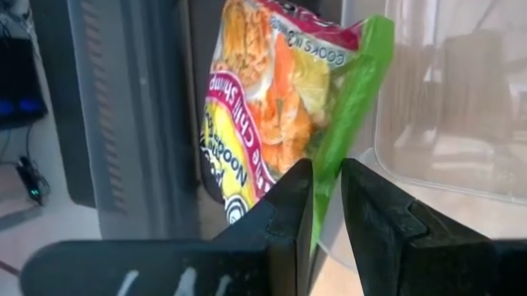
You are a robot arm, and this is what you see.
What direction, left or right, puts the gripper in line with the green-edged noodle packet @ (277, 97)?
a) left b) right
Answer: a)
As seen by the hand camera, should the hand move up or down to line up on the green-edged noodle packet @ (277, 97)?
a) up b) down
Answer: a)
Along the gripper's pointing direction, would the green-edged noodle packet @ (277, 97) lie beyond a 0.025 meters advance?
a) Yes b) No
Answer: b)
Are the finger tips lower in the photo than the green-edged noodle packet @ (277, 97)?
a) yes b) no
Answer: a)
